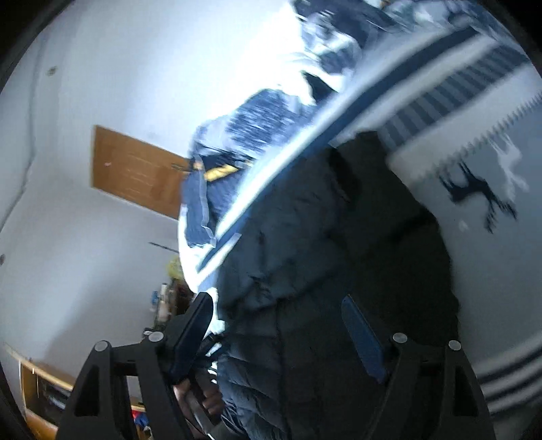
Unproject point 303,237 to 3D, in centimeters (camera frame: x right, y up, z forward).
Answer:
(4.9, 0.1, 35.7)

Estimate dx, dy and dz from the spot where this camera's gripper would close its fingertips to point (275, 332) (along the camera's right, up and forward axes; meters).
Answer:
(0.001, -0.130, 0.214)

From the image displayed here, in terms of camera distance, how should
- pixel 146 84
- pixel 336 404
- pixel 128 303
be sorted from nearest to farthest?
pixel 336 404 → pixel 146 84 → pixel 128 303

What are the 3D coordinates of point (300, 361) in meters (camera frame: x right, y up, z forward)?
(0.039, -0.188, 0.275)

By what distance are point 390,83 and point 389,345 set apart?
20.74 inches

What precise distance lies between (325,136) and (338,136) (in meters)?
0.056

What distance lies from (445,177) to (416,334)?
8.05 inches

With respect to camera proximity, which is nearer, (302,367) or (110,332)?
(302,367)

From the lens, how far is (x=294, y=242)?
37.2 centimetres

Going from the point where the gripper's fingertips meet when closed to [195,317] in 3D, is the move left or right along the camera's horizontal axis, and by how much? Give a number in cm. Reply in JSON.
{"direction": "left", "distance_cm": 3.9}

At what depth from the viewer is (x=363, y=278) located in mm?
241

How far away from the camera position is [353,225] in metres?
0.276

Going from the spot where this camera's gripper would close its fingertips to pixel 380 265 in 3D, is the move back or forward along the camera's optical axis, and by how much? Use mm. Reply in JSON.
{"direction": "forward", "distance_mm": 98}

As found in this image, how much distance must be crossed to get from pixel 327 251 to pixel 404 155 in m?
0.207

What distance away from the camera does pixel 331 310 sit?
26.6cm

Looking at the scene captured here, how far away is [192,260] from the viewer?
126.6cm

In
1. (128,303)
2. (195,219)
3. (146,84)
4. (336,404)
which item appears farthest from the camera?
(128,303)

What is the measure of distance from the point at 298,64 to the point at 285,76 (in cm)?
6.7

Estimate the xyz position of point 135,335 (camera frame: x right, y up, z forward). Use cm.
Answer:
(-145.5, -102.6, 165.2)

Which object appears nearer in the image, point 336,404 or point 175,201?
point 336,404

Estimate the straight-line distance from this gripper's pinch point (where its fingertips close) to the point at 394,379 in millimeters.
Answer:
89

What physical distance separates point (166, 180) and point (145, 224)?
2.226ft

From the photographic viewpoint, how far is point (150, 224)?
243.5cm

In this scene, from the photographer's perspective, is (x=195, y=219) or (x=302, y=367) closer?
(x=302, y=367)

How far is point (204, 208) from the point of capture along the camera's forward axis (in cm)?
101.2

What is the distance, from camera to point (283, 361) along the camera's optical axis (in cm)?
30.1

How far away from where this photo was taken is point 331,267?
11.46 inches
